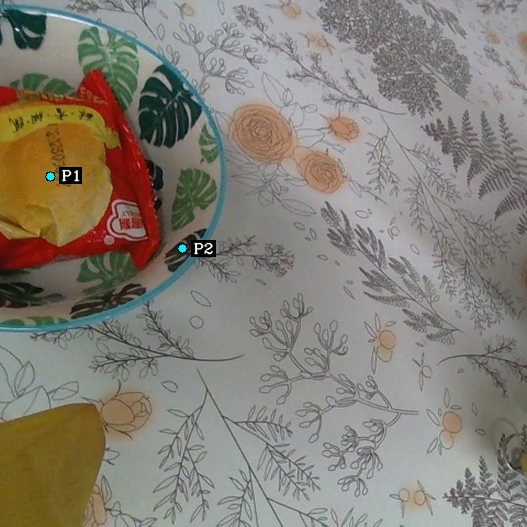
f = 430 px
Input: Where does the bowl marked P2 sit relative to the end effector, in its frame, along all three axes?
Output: left by 0.048 meters, up by 0.008 meters, forward by 0.075 meters
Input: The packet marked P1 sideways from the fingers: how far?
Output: left by 0.094 meters
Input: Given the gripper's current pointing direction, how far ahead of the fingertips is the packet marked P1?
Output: 0.081 meters
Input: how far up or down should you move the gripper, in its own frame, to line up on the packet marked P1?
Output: up by 0.034 meters
